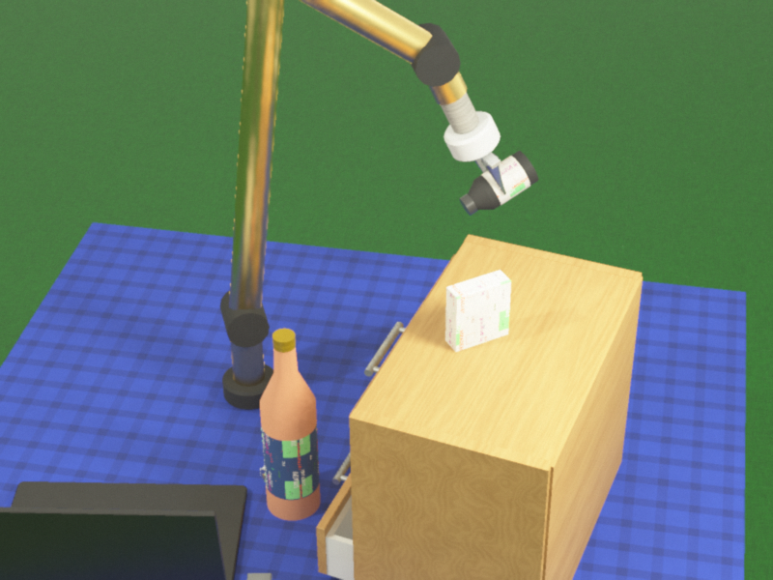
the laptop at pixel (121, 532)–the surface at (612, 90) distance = 3.0m
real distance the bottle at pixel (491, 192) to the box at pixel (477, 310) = 0.4m
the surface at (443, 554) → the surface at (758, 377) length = 1.7m
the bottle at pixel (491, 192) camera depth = 2.2m
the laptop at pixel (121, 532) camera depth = 1.9m
